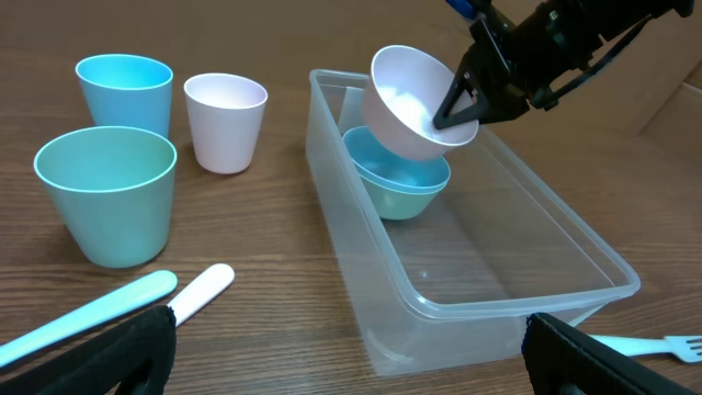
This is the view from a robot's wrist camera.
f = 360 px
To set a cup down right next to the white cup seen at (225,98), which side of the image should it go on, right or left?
Left.

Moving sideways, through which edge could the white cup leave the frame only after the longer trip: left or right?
Right.

